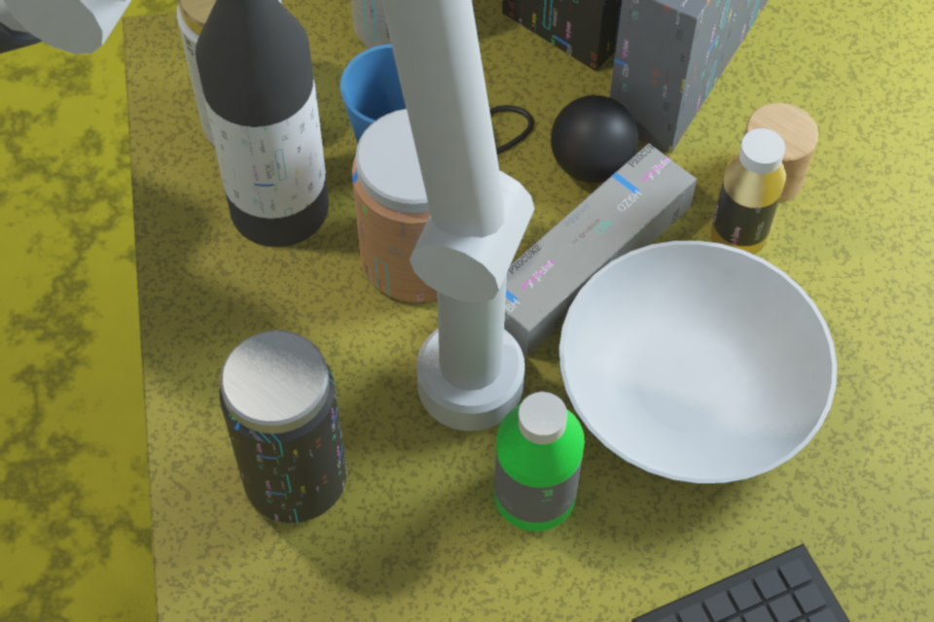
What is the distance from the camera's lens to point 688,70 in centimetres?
116.2

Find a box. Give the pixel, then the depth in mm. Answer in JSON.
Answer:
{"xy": [592, 242], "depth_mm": 1162}

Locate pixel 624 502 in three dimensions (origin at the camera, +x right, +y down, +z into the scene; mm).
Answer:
(108, 132, 1099)

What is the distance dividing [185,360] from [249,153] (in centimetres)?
16.3

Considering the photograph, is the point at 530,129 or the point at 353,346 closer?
the point at 353,346

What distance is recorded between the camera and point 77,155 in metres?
2.104

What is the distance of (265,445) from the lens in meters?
0.980

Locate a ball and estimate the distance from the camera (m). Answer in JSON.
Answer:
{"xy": [593, 138], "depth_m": 1.182}

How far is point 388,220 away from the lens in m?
1.086

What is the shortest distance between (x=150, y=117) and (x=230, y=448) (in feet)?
0.992

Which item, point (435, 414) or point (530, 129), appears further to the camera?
point (530, 129)

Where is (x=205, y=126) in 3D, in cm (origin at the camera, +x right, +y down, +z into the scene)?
(-20.2, -14.2, 123.1)

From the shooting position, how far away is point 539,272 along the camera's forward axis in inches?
45.21

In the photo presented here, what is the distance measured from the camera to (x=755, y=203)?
1140 mm

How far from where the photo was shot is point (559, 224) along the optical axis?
1169mm

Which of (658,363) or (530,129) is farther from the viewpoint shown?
(530,129)

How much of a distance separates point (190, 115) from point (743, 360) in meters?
0.475

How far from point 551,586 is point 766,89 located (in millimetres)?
459

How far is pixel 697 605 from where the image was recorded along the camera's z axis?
41.11 inches
